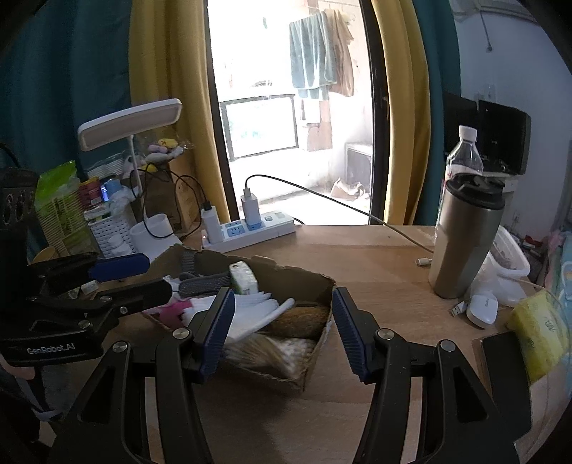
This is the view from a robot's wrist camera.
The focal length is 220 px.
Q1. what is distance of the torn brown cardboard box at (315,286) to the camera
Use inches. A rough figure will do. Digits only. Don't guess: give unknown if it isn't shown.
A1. 10

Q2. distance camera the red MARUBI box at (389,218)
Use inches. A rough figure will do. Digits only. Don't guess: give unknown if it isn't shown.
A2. unknown

